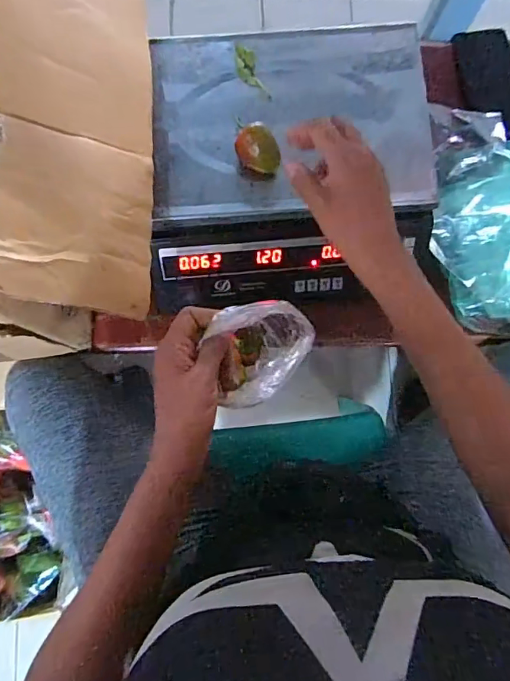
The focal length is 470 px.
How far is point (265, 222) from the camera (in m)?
0.51
